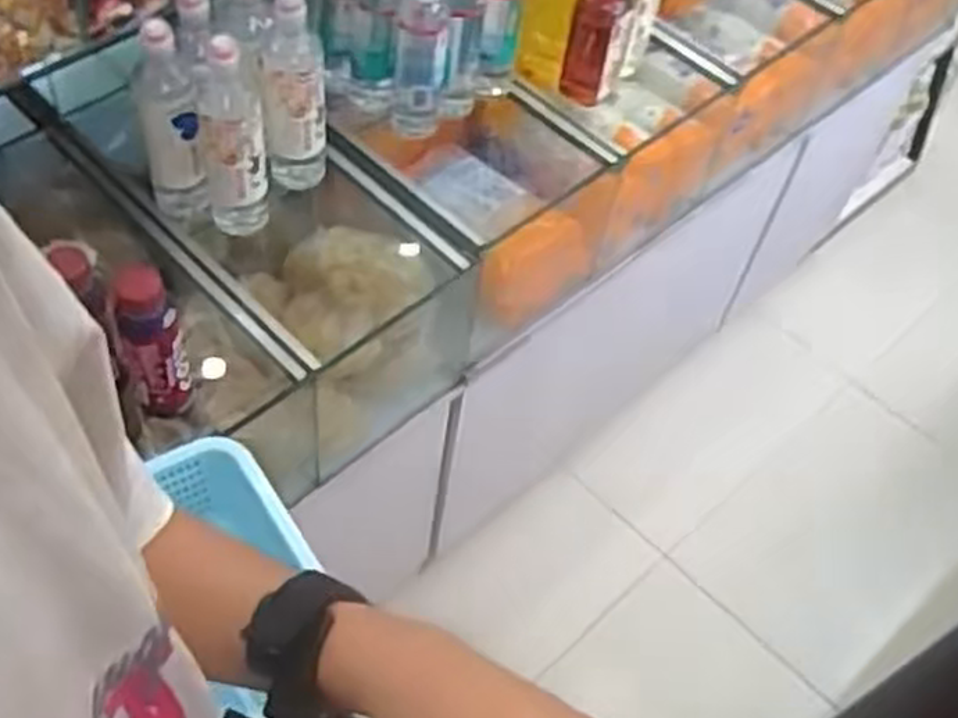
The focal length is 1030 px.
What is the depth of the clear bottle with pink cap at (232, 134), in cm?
107.5
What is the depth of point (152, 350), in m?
0.918
